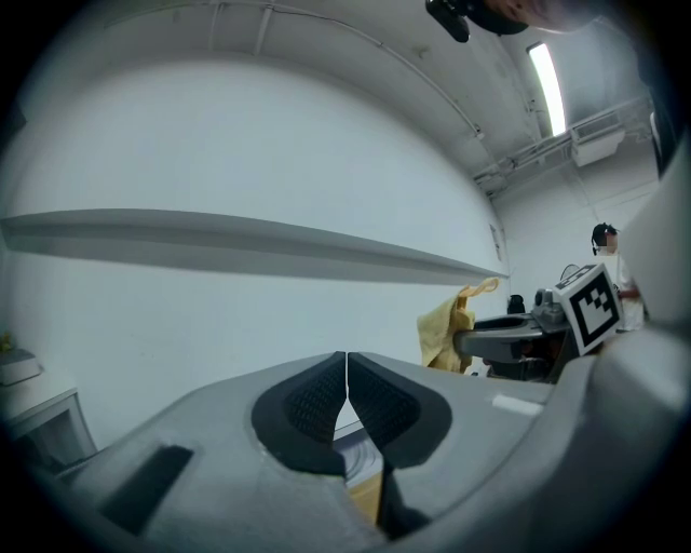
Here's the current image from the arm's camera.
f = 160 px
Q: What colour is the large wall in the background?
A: The large wall in the background is white.
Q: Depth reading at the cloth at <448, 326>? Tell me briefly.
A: Depth: 170 millimeters.
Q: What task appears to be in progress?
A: Handling a cloth with grippers.
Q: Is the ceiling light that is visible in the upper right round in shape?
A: No, it is a long strip.
